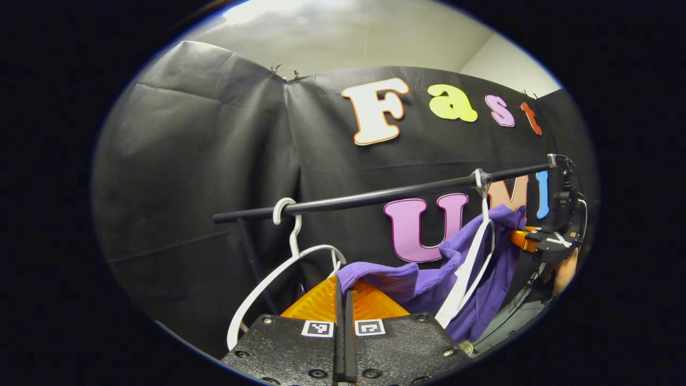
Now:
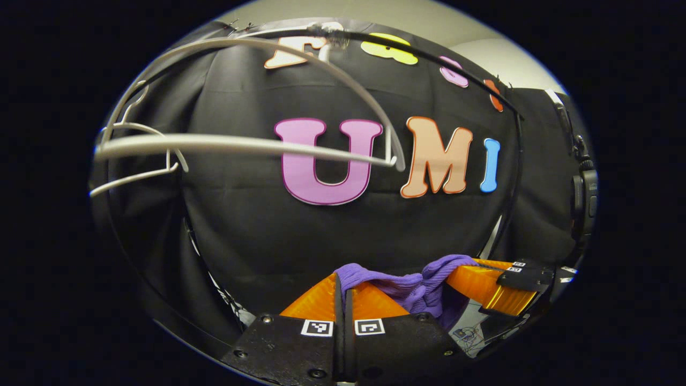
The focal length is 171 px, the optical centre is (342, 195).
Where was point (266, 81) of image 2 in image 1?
[361, 159]
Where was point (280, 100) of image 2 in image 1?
[384, 181]
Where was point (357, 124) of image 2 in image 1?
[449, 198]
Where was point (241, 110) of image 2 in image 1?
[348, 191]
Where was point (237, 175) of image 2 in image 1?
[358, 250]
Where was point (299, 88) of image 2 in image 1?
[397, 168]
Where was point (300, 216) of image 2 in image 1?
hidden
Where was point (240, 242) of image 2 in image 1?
hidden
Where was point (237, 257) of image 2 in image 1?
hidden
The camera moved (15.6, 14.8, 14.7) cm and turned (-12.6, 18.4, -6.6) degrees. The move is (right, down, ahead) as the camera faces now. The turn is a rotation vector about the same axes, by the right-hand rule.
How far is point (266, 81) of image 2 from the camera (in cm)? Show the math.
Match in image 1: (361, 159)
Lens distortion: too large to triangulate
Depth ≈ 38.7 cm
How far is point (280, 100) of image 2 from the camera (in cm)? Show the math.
Match in image 1: (384, 181)
Lens distortion: too large to triangulate
Depth ≈ 41.4 cm
